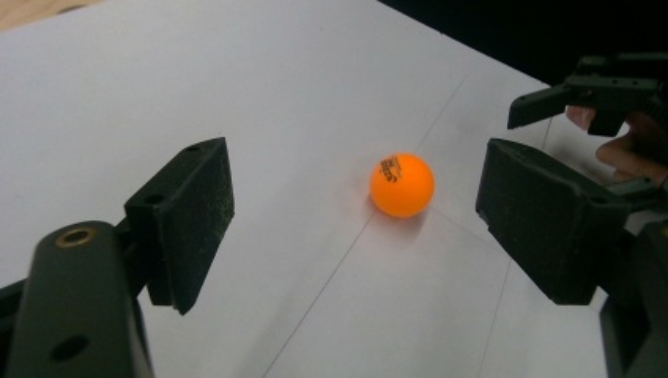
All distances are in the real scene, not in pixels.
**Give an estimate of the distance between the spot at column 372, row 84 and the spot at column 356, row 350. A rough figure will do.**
226mm

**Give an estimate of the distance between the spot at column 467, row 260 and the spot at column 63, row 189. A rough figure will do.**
242mm

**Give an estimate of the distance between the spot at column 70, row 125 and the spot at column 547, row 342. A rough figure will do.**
319mm

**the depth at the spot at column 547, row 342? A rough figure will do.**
197mm

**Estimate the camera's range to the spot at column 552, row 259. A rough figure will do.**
80mm

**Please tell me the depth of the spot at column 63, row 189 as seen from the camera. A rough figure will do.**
188mm

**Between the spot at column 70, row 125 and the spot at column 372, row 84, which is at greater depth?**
the spot at column 372, row 84

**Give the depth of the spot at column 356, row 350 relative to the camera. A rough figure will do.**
172mm

